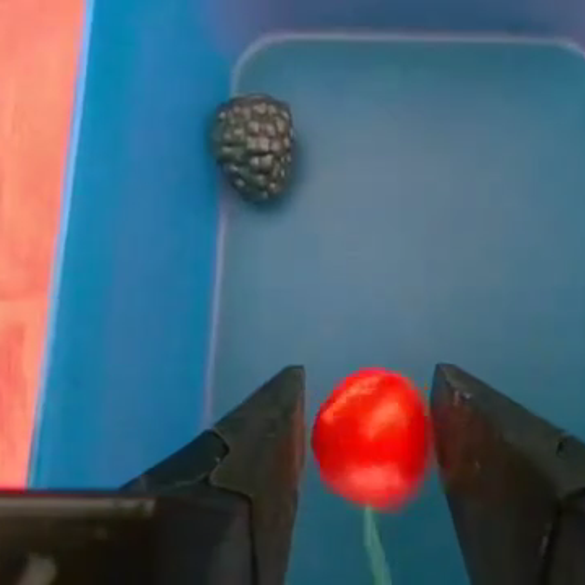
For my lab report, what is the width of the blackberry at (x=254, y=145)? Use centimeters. 2.1 centimeters.
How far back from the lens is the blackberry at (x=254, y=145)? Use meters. 0.134 meters.
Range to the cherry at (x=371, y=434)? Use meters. 0.099 meters.
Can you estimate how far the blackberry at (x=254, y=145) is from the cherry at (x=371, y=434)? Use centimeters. 7.9 centimeters.
